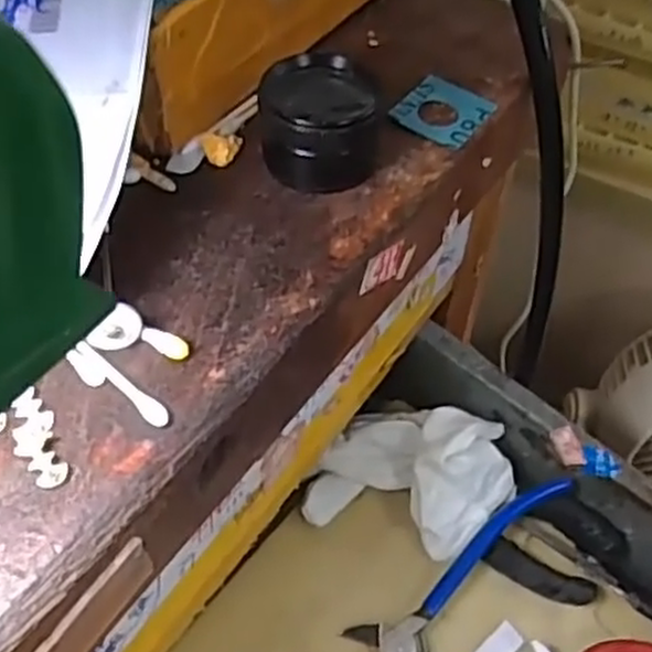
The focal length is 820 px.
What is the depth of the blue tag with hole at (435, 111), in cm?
31.1
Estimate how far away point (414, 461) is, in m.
0.39
